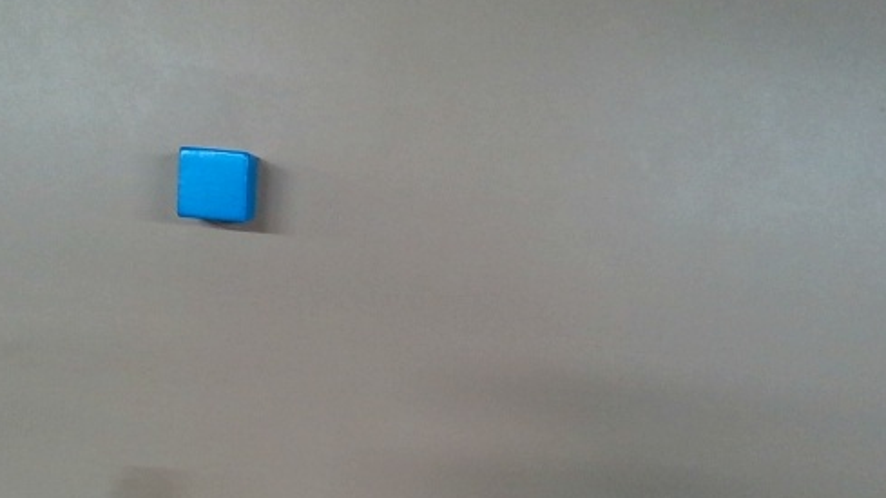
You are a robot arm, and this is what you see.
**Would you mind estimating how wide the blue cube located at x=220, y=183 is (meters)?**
about 0.058 m

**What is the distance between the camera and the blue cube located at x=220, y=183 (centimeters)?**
about 50.0 cm

